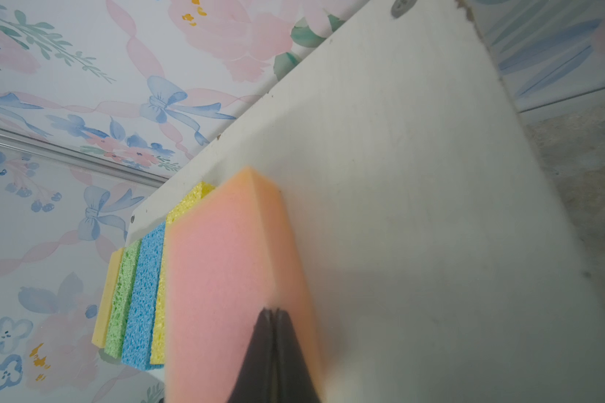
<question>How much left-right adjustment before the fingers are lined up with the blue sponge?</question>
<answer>124 millimetres left.</answer>
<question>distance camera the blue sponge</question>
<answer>237 millimetres.</answer>
